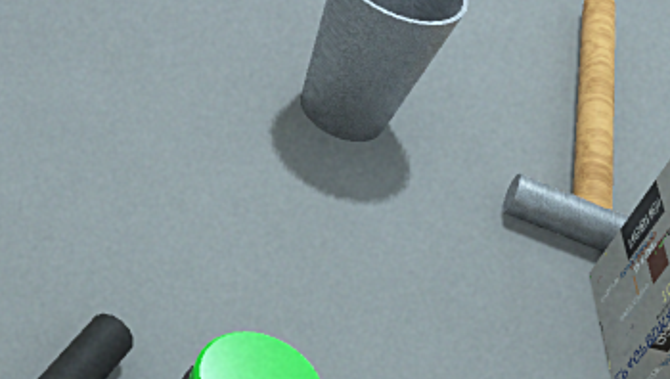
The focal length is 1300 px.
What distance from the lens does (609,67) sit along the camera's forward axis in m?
0.967

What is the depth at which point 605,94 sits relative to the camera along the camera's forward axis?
3.075 feet

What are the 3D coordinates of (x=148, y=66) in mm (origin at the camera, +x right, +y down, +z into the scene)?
(-120, -79, 826)

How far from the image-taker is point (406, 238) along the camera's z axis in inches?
31.17

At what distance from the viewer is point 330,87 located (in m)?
0.816

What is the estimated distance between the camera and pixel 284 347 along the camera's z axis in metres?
0.561

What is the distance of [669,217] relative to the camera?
74.8 cm

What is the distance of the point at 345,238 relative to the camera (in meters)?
0.772

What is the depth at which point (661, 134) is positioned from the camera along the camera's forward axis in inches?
38.29

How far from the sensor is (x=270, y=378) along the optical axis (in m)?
0.546
